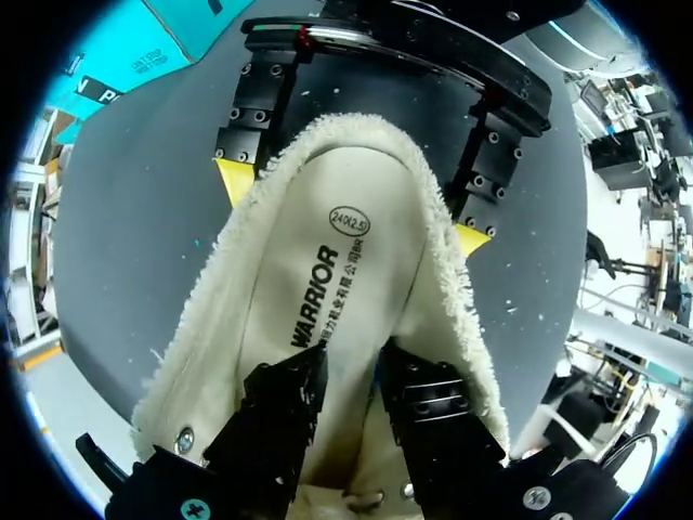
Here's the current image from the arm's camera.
<question>Tell me the distance between the spot at 446,114 and the cream insole at 325,271. Reply in plain English.</question>
<answer>The spot at 446,114 and the cream insole at 325,271 sit about 12.7 centimeters from each other.</answer>
<question>Please report the distance between the lens and the spot at 188,165. Reply in plain English.</question>
<answer>The spot at 188,165 has a depth from the camera of 10.8 centimeters.</answer>
<question>What's the camera depth reading for the cream insole at 325,271? Reply in plain English.</question>
<answer>Looking through the camera, the cream insole at 325,271 is about 10.1 centimeters away.</answer>
<question>which one closer to camera, the spot at 540,352 or the spot at 392,86? Reply in plain English.</question>
<answer>Out of the spot at 540,352 and the spot at 392,86, closest to the camera is the spot at 392,86.</answer>
